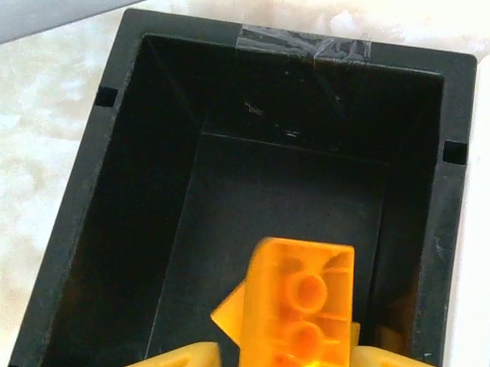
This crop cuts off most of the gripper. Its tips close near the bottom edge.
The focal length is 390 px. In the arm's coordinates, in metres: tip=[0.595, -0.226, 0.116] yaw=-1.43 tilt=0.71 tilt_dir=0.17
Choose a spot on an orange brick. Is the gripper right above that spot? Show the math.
Orange brick: pixel (300, 347)
Where the gripper would land: (288, 355)
Gap right in the picture ≈ 0.003 m
Gap up in the picture ≈ 0.003 m
Picture right, in the arm's axes = (cos(yaw), sin(yaw)) = (cos(-1.43), sin(-1.43)) = (0.140, -0.990)
Picture up, in the arm's axes = (-sin(yaw), cos(yaw)) = (0.990, 0.140)
Move = gap right × picture right + gap up × picture up = 0.003 × (0.140, -0.990) + 0.003 × (0.990, 0.140) = (0.003, -0.003) m
Goal = tip + move = (0.595, -0.226) + (0.003, -0.003) = (0.598, -0.229) m
Length of the move = √(0.003² + (-0.003)²) = 0.004 m
Lined up (within 0.02 m)? 0.004 < 0.02, so yes
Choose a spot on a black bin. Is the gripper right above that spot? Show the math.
Black bin: pixel (91, 188)
Where the gripper would land: (288, 355)
Gap right in the picture ≈ -0.062 m
Gap up in the picture ≈ 0.050 m
Picture right, in the arm's axes = (cos(yaw), sin(yaw)) = (cos(-1.43), sin(-1.43)) = (0.140, -0.990)
Picture up, in the arm's axes = (-sin(yaw), cos(yaw)) = (0.990, 0.140)
Move = gap right × picture right + gap up × picture up = -0.062 × (0.140, -0.990) + 0.050 × (0.990, 0.140) = (0.041, 0.068) m
Goal = tip + move = (0.595, -0.226) + (0.041, 0.068) = (0.636, -0.158) m
Length of the move = √(0.041² + 0.068²) = 0.079 m
Lined up (within 0.02 m)? 0.079 ≥ 0.02, so no
